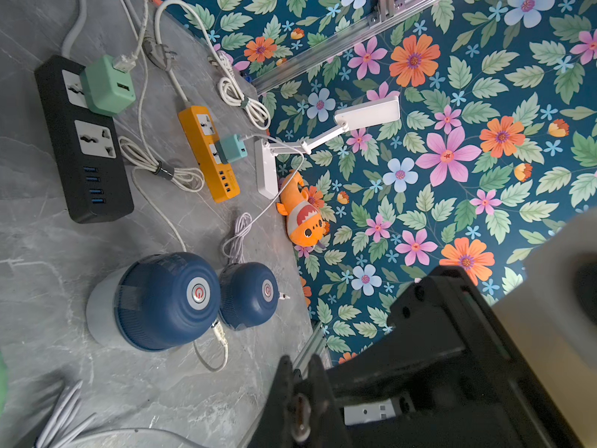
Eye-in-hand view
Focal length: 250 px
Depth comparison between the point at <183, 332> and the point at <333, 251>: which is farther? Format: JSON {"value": "point at <333, 251>"}
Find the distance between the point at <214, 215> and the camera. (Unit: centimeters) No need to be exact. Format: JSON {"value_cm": 46}
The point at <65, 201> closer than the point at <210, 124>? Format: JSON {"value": true}
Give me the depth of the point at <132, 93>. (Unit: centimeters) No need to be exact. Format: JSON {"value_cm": 28}
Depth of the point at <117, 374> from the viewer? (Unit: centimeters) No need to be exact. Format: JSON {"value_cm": 27}
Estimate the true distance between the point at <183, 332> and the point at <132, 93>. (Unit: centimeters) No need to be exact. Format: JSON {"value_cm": 24}
